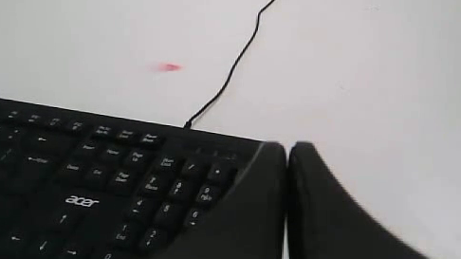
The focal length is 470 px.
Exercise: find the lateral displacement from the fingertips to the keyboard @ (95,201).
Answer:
11.6 centimetres to the left
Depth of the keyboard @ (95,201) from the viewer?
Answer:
29.4 centimetres
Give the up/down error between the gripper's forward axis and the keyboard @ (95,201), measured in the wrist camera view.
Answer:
10.6 centimetres down
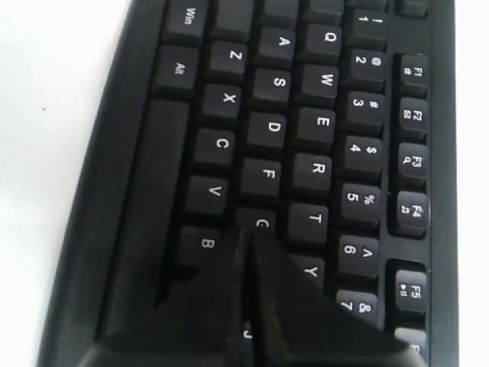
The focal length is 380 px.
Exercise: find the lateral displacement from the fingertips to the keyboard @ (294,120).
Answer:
1.8 centimetres to the right
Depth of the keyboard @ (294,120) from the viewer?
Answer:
14.6 centimetres
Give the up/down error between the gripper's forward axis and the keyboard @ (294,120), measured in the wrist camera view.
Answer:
4.0 centimetres up
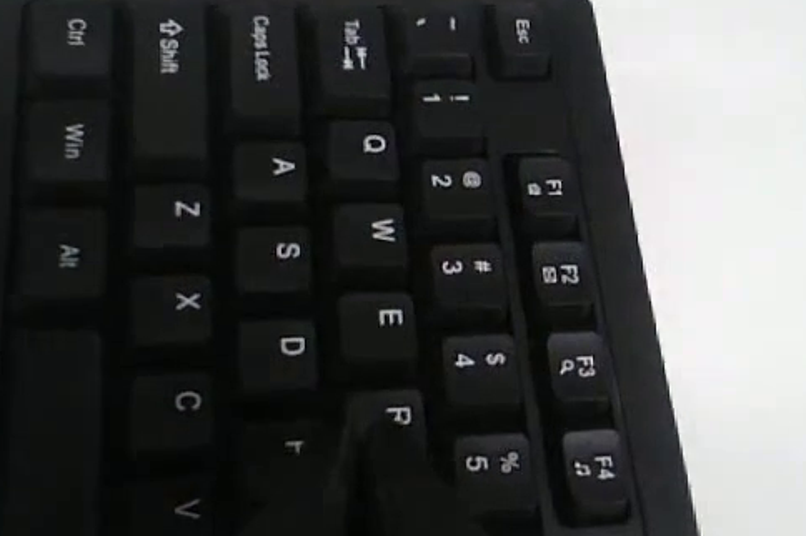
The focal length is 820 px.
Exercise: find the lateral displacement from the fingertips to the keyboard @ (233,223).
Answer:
2.3 centimetres to the left
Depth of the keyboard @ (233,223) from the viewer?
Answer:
15.8 centimetres
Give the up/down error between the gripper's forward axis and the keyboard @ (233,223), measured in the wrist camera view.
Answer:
3.1 centimetres up
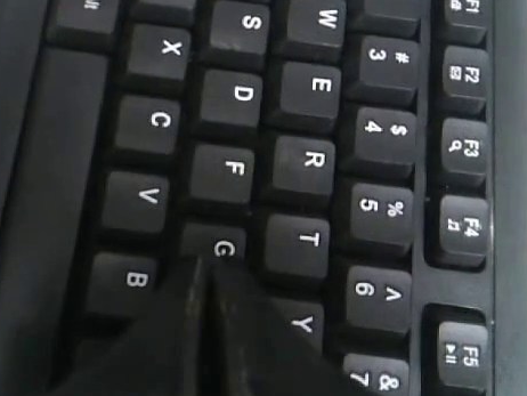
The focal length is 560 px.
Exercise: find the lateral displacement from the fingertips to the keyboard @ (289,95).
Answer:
2.0 centimetres to the right
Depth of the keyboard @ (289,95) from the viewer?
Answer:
13.5 centimetres
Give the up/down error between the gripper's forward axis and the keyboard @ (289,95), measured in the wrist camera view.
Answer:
4.3 centimetres up
